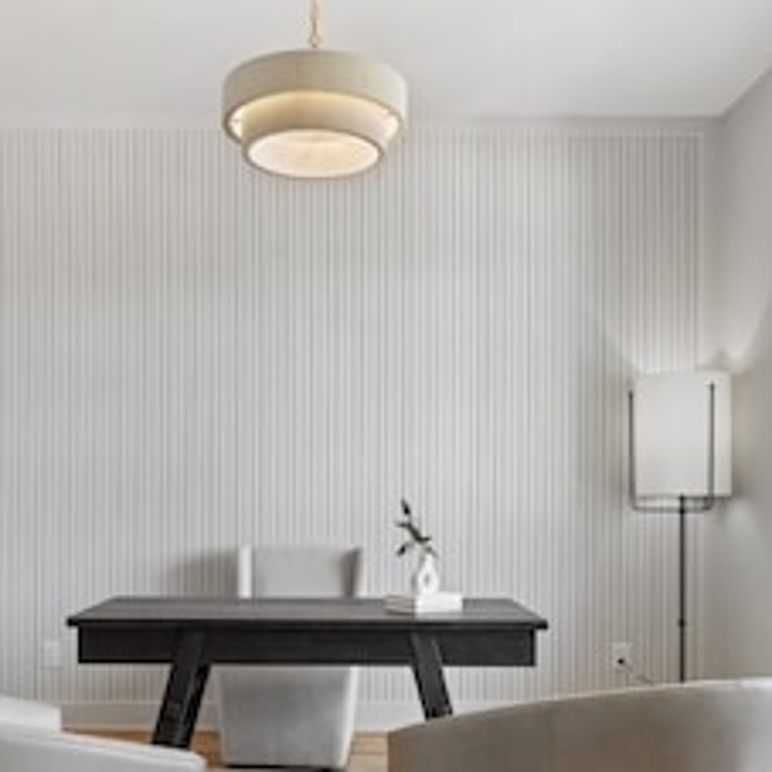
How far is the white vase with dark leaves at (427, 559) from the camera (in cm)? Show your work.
Edges: (400, 499), (455, 613)
Real size ≈ 37.3 cm
Size in pixels = √((455 − 400)² + (613 − 499)²) = 127 px
Focal length ≈ 1090 px
Distance from the camera = focal length × real size ÷ size in pixels = 1090 × 37.3 ÷ 127 = 320.1 cm
